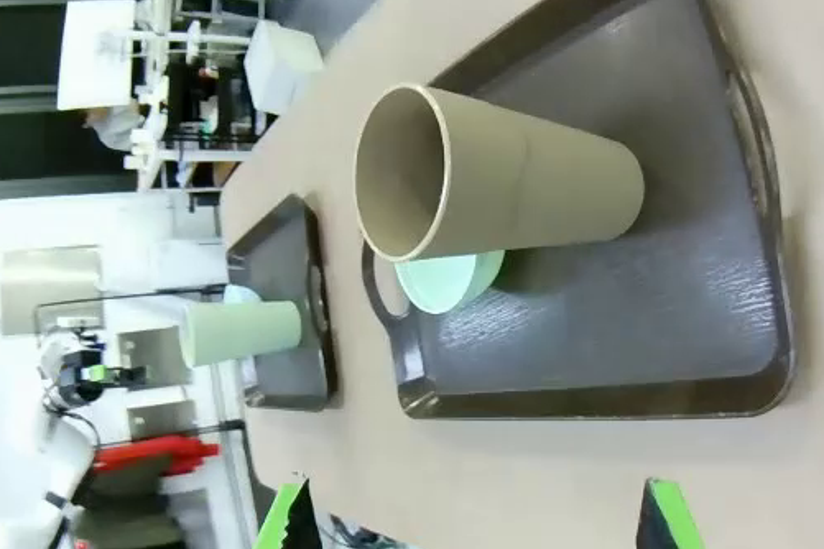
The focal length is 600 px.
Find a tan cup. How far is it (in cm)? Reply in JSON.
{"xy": [495, 189], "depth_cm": 26.5}
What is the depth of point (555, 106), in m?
0.40
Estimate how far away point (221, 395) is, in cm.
419.3
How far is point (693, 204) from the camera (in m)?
0.33
